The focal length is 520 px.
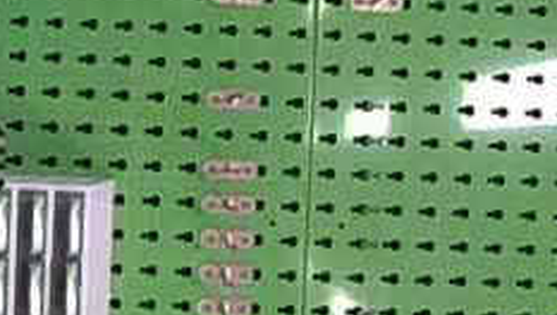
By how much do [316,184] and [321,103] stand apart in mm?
118

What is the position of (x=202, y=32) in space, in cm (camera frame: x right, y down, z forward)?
(-11.0, -17.9, 72.5)

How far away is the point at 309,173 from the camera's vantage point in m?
0.750

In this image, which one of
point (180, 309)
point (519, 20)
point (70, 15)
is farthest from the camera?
point (519, 20)

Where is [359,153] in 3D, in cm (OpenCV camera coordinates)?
(11.3, -0.5, 75.9)

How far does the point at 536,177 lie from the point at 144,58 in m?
0.590

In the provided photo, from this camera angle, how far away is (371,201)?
0.762 meters

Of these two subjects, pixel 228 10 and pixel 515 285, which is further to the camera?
pixel 515 285

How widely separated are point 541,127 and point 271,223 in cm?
41.4

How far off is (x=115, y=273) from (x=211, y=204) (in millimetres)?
174

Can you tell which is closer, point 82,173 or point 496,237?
point 82,173

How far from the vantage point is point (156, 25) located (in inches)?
28.36

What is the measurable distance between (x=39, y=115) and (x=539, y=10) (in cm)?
74.3

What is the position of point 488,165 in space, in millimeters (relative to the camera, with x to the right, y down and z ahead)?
(298, 12, 788)

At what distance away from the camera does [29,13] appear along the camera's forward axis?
2.260 ft

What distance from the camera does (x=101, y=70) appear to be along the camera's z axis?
0.705 m

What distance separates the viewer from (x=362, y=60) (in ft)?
2.490

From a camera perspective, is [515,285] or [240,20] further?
[515,285]

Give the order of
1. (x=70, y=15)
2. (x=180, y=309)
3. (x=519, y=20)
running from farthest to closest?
(x=519, y=20), (x=180, y=309), (x=70, y=15)

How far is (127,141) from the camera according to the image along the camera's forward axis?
711mm

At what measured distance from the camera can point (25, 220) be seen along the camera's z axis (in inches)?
21.83

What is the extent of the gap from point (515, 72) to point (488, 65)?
0.040 meters

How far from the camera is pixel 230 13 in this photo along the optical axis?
2.399ft
